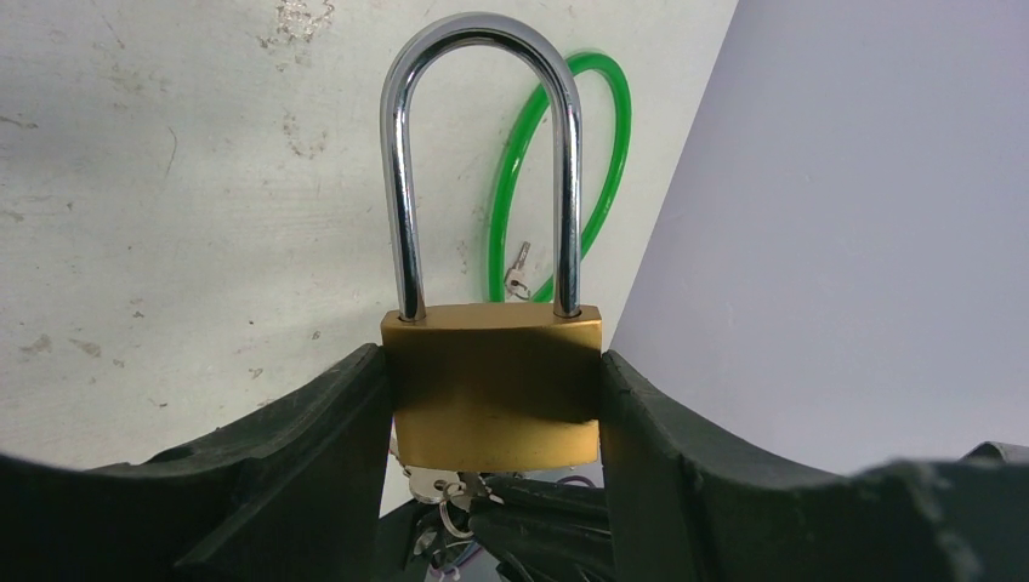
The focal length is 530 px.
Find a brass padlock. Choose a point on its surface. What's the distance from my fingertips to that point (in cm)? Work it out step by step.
Where the fingertips would meet: pixel (493, 357), depth ≈ 14.9 cm
Brass padlock: pixel (494, 363), depth ≈ 13.2 cm
Forward = object depth − fingertip depth = 13.2 − 14.9 = -1.7 cm
Right of the fingertips ≈ 0.1 cm
Down from the fingertips ≈ 0.0 cm
Distance = √(forward² + right² + down²) = √((-1.7)² + 0.1² + 0.0²) = 1.7 cm
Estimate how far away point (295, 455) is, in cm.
7.9
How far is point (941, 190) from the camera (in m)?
0.549
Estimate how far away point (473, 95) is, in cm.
31.6
